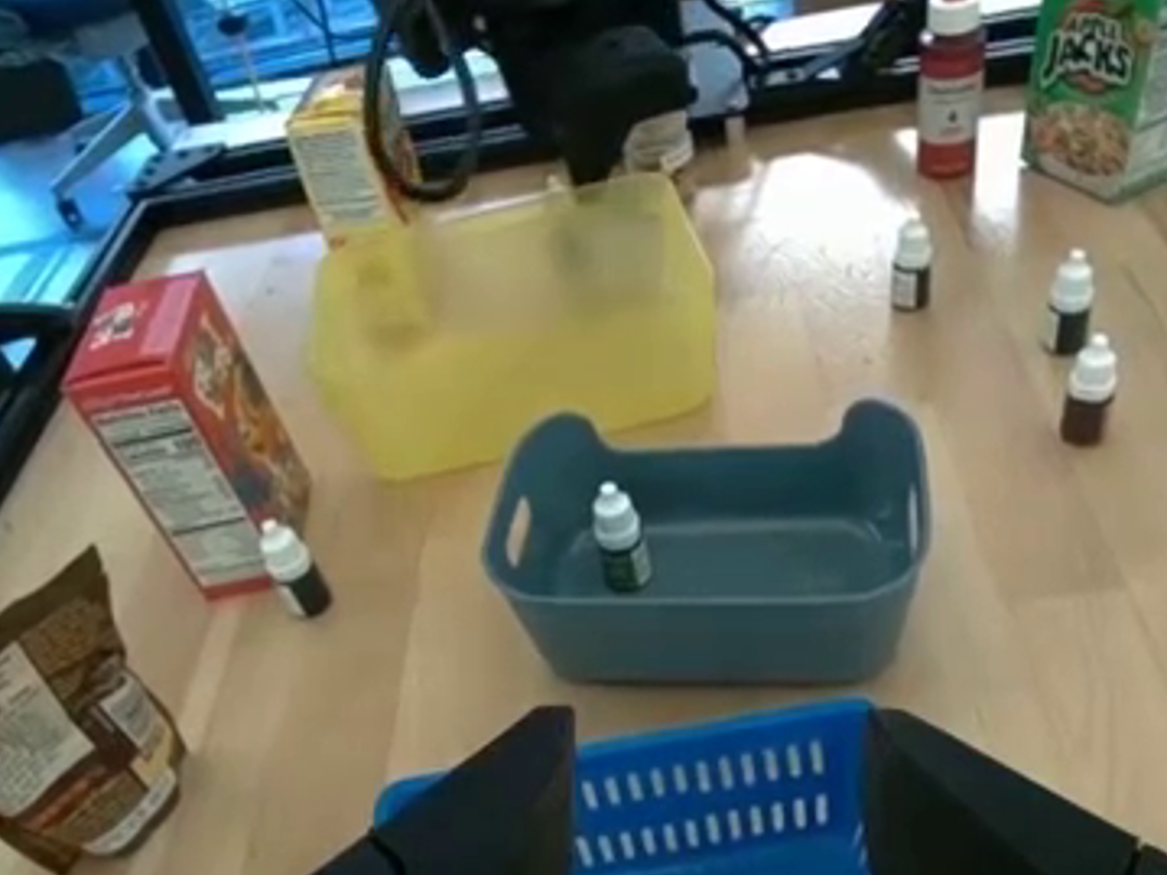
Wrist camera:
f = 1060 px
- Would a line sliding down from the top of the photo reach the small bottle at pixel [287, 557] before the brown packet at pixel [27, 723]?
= yes
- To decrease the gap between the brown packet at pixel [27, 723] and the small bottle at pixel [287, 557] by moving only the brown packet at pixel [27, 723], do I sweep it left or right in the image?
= right
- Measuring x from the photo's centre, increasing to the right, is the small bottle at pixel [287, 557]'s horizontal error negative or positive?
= negative
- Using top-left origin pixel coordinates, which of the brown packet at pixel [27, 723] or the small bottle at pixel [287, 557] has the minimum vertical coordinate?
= the small bottle
